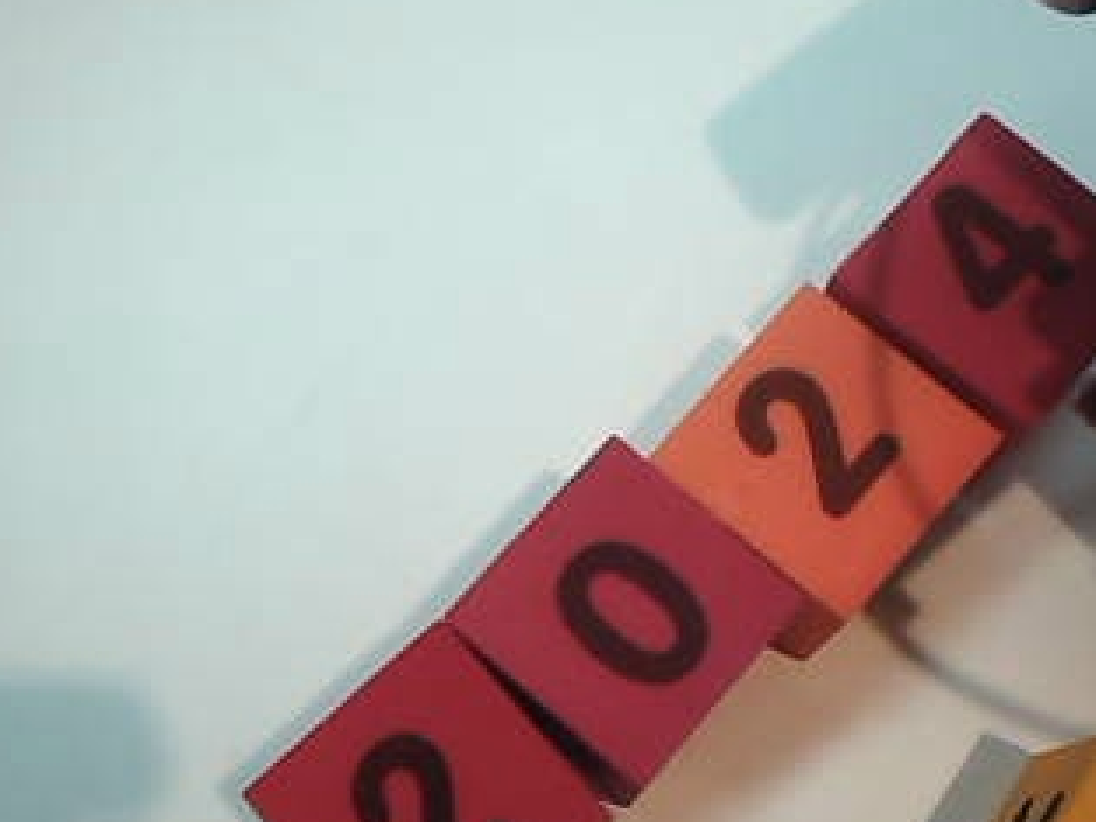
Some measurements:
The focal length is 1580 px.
Side to side, the width of the pinkish-red block seen at column 999, row 271 is about 4.8 centimeters.
The camera sees the pinkish-red block seen at column 999, row 271 at a depth of 32.0 centimeters.
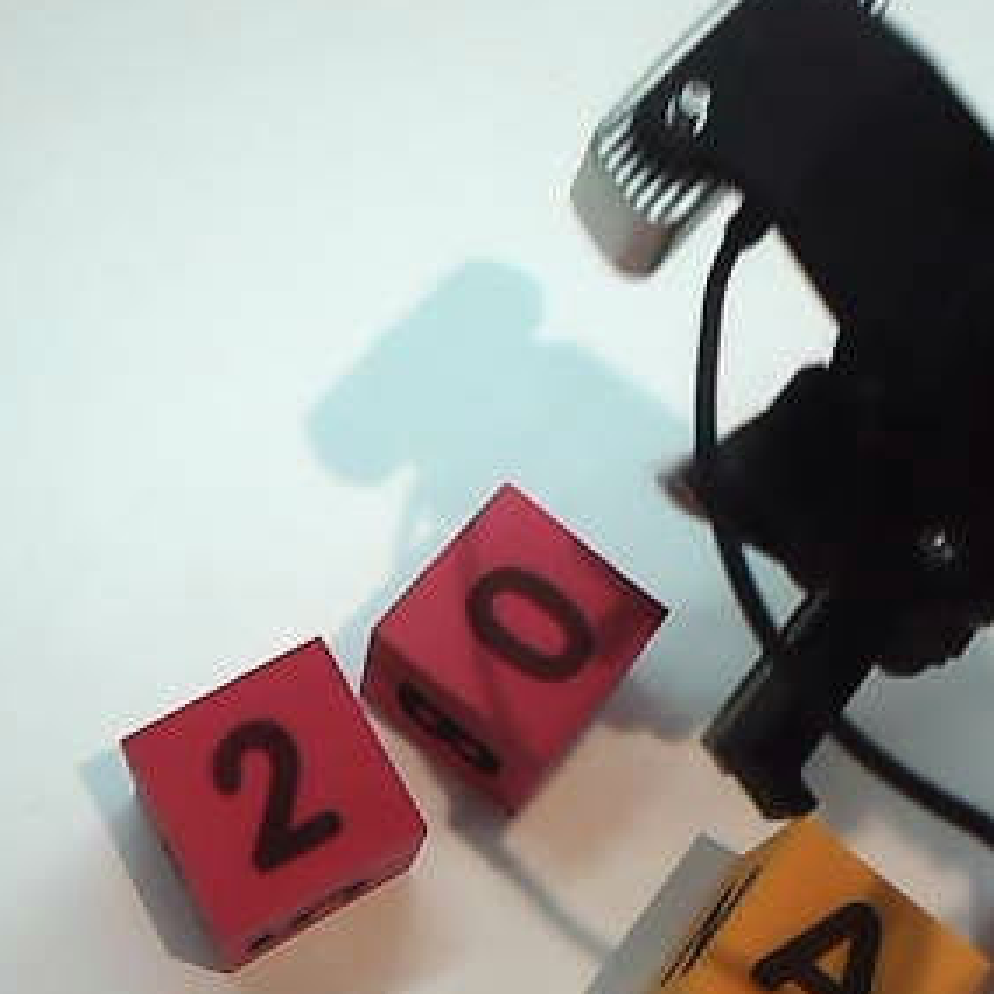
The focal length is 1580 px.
Side to side, the width of the red cube seen at column 281, row 806 is about 5.0 centimeters.
The camera sees the red cube seen at column 281, row 806 at a depth of 34.5 centimeters.
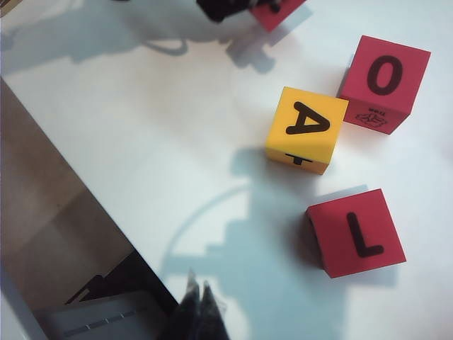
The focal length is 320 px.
The camera sees the red cube seen at column 270, row 19 at a depth of 26.8 centimeters.
